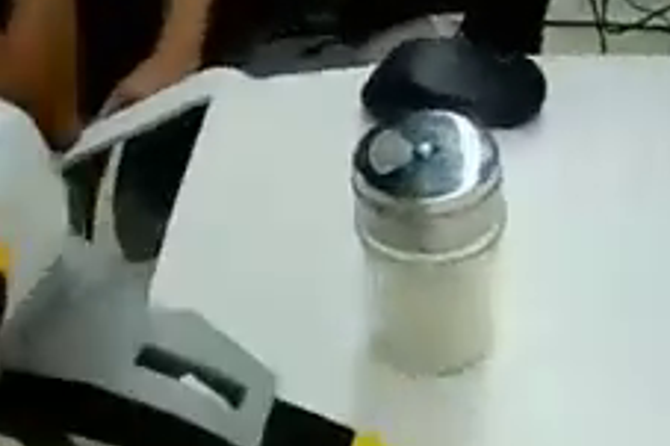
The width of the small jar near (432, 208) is 4.0 centimetres.
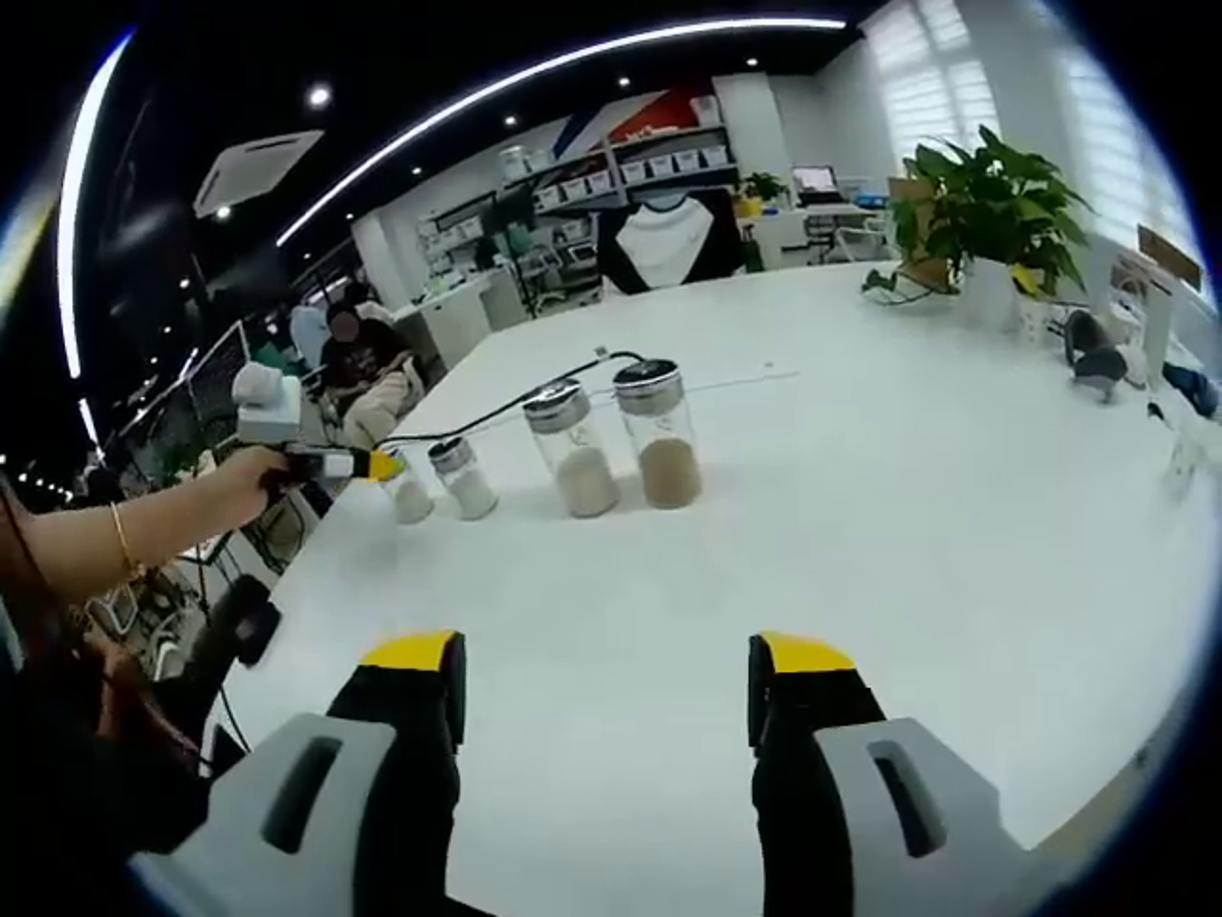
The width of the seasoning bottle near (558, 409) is 4.6 centimetres.
